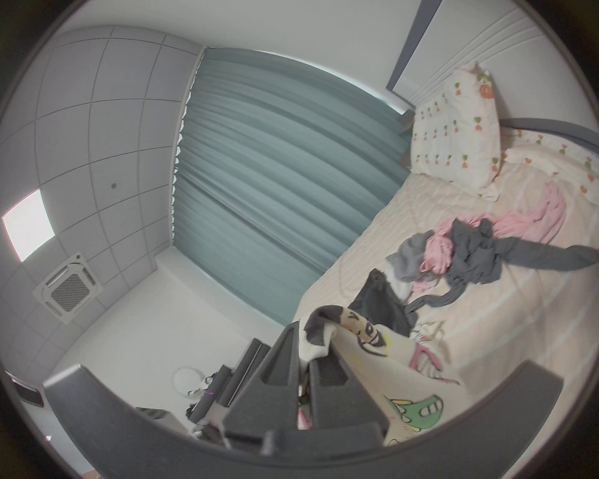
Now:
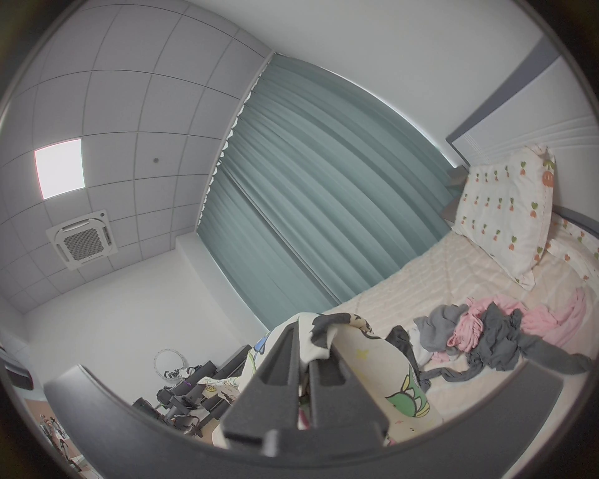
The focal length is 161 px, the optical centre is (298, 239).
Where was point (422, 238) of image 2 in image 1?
[386, 188]
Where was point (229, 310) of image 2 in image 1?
[227, 310]
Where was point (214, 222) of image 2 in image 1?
[187, 229]
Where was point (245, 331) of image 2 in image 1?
[248, 326]
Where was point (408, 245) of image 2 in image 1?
[375, 199]
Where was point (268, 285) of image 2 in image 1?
[256, 275]
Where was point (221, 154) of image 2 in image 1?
[176, 161]
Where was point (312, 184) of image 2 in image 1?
[269, 165]
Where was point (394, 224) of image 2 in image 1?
[356, 182]
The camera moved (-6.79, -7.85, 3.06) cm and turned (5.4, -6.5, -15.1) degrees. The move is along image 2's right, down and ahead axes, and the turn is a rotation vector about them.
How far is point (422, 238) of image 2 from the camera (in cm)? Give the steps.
Same point in image 1: (386, 188)
Lens distortion: too large to triangulate
Depth ≈ 115.2 cm
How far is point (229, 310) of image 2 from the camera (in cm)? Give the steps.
Same point in image 1: (227, 310)
Lens distortion: too large to triangulate
Depth ≈ 250.6 cm
